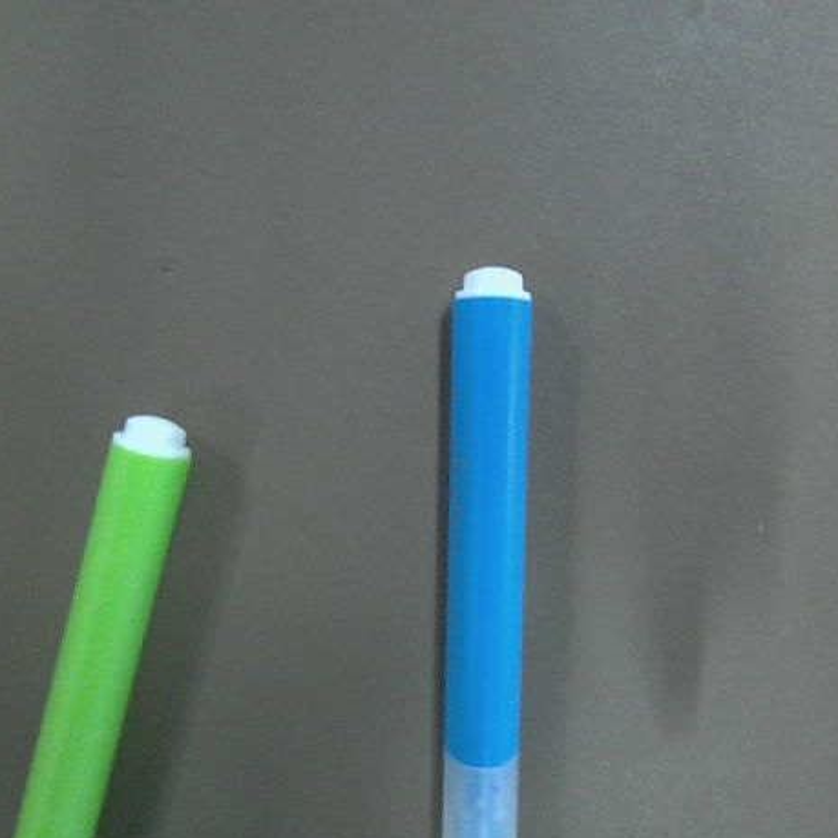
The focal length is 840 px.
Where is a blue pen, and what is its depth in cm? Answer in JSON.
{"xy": [492, 305], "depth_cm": 16.1}
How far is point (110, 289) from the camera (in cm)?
17.7
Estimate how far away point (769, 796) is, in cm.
18.5
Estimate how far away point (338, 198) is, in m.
0.176
